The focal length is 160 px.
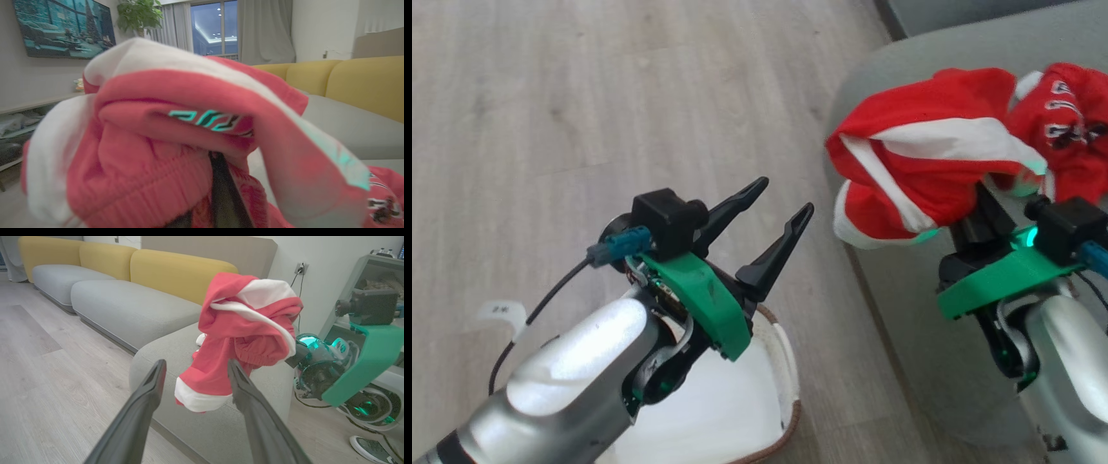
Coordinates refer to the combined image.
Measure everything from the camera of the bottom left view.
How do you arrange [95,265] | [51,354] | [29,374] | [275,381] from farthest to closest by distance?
[95,265], [51,354], [29,374], [275,381]

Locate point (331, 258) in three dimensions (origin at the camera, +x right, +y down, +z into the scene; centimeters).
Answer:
(103.6, -68.0, 116.7)

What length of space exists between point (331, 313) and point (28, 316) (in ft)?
8.46

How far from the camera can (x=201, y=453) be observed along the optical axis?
488 mm

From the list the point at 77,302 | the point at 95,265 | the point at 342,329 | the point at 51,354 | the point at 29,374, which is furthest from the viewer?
the point at 95,265

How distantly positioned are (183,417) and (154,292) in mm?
1100

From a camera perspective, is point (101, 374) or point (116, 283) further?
point (116, 283)

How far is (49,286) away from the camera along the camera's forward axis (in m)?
1.50

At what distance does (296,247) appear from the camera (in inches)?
49.79

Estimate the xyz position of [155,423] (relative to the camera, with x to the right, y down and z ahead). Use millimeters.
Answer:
(-195, 343, 670)

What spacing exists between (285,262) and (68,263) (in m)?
2.71

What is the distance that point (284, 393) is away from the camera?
487 mm

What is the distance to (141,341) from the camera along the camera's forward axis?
0.91m

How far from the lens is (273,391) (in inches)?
18.42

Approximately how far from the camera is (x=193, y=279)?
1.28m

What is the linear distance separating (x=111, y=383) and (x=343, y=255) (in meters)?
1.85

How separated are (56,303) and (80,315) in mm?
671

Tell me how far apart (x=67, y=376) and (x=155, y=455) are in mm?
663

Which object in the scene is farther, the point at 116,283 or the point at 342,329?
the point at 116,283

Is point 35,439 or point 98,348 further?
point 98,348

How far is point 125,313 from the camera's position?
3.112 feet

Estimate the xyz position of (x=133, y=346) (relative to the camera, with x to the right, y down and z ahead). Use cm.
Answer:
(-43.3, 1.3, 99.6)

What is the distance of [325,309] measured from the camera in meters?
1.29
